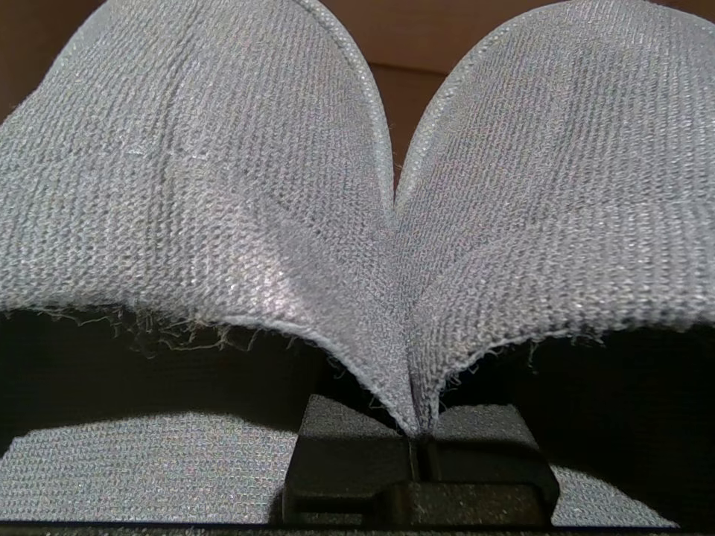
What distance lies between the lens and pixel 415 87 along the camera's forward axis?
1.002m

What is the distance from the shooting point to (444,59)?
3.424 feet

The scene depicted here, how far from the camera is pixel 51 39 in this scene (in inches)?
35.69

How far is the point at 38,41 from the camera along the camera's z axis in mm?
881
